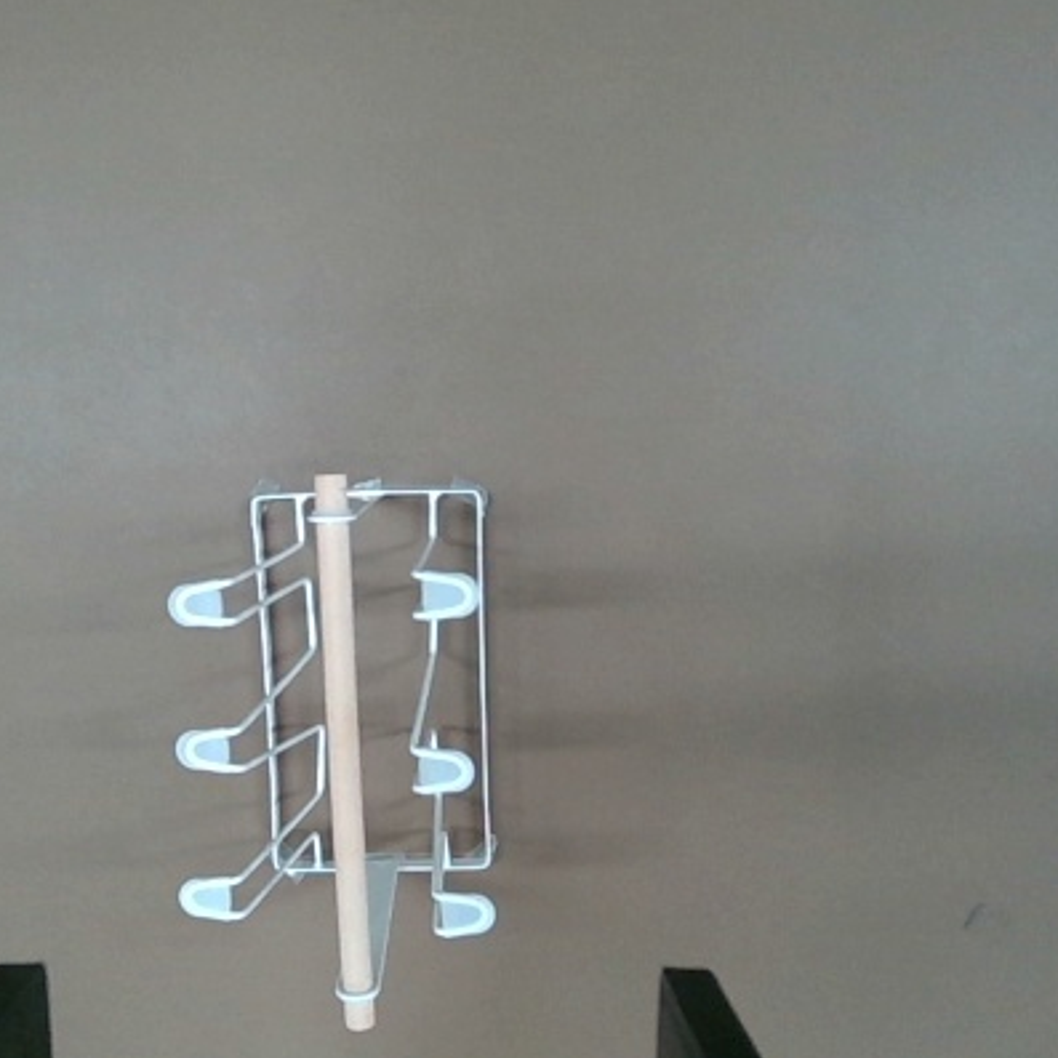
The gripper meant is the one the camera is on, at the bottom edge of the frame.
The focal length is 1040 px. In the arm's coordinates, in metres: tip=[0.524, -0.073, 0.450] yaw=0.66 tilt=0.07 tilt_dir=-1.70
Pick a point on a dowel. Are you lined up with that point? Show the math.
Dowel: pixel (331, 483)
Going straight down, the gripper lands at: (439, 640)
Offset right in the image ~ -0.039 m
Offset up in the image ~ 0.091 m
Image right, in the arm's axes = (cos(yaw), sin(yaw)) = (cos(0.66), sin(0.66)) = (0.790, 0.613)
Image up, in the arm's axes = (-sin(yaw), cos(yaw)) = (-0.613, 0.790)
Move = offset right * image right + offset up * image up = -0.039 * (0.790, 0.613) + 0.091 * (-0.613, 0.790) = (-0.087, 0.048) m
New position = tip + move = (0.524, -0.073) + (-0.087, 0.048) = (0.437, -0.025) m
Length of the move = sqrt((-0.087)**2 + 0.048**2) = 0.099 m
Lined up (within 0.02 m)? 0.099 >= 0.02, so no
